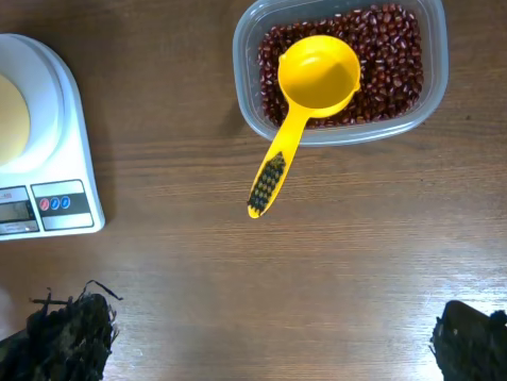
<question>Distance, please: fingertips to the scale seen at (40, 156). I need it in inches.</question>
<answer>The fingertips are 14.8 inches from the scale seen at (40, 156).</answer>
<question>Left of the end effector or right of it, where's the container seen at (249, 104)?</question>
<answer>Left, no doubt.</answer>
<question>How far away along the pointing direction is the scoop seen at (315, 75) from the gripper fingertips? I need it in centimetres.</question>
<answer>That'd be 22.3 centimetres.</answer>
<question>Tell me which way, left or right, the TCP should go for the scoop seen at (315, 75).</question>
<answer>Looks like right.</answer>
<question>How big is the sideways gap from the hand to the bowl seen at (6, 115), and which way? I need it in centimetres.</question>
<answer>Should be 25.5 centimetres to the left.</answer>
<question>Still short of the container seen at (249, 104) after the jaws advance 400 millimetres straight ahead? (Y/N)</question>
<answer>N</answer>
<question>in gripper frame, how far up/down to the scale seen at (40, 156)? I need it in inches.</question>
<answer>For the arm to point straight at the scale seen at (40, 156), its up/down shift in the end effector's frame is 1.9 inches down.</answer>
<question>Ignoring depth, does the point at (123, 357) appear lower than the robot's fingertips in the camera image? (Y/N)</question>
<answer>Y.</answer>
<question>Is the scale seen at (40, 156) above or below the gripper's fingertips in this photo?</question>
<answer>The scale seen at (40, 156) appears above the gripper's fingertips in the photo.</answer>
